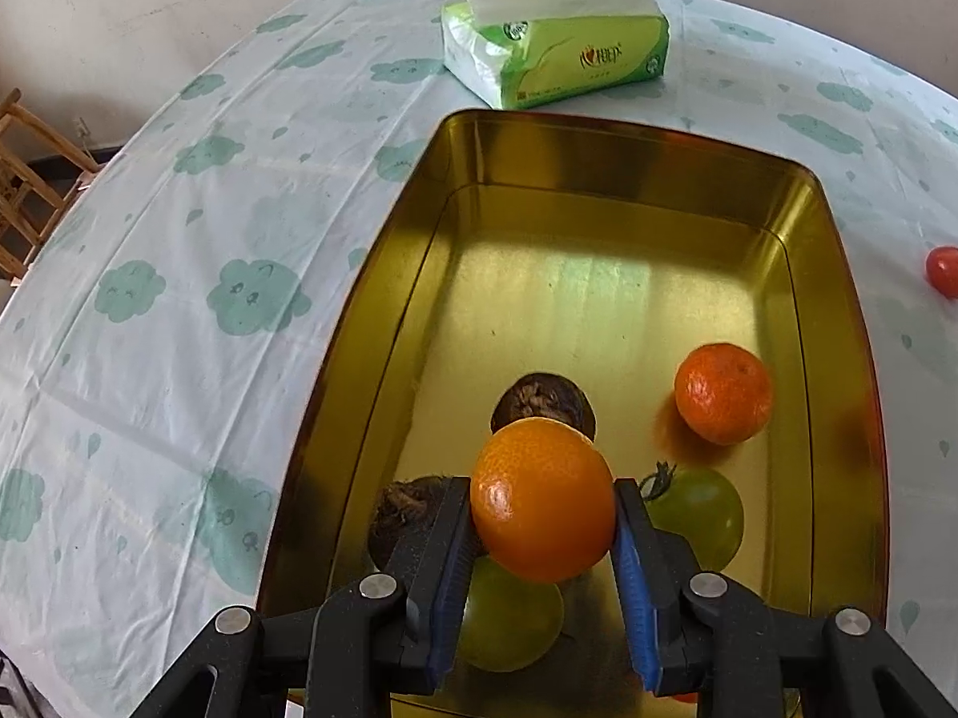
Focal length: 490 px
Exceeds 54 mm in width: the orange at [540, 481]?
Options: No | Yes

No

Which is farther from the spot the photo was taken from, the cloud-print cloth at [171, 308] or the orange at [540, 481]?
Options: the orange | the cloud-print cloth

the cloud-print cloth

